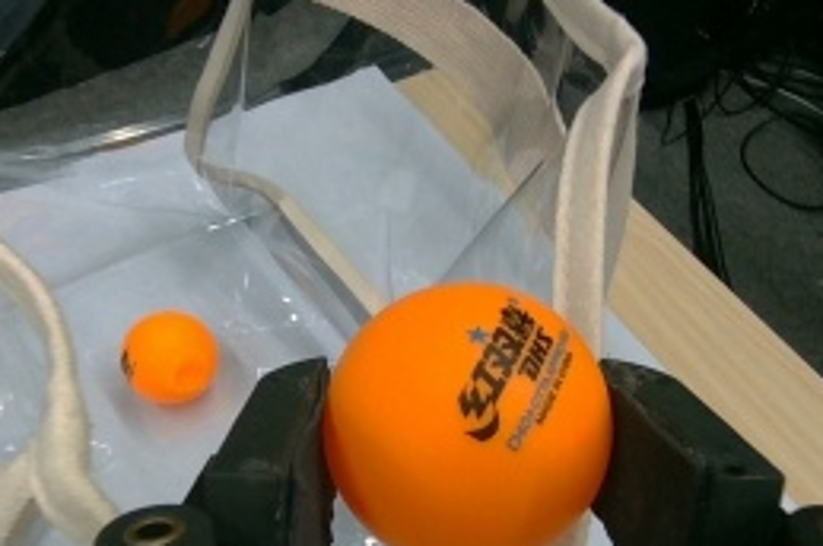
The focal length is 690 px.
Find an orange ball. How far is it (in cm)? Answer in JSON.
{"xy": [468, 407], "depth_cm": 8.0}
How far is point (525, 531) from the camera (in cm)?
8.3
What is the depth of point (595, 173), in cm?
13.5
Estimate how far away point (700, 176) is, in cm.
136.7
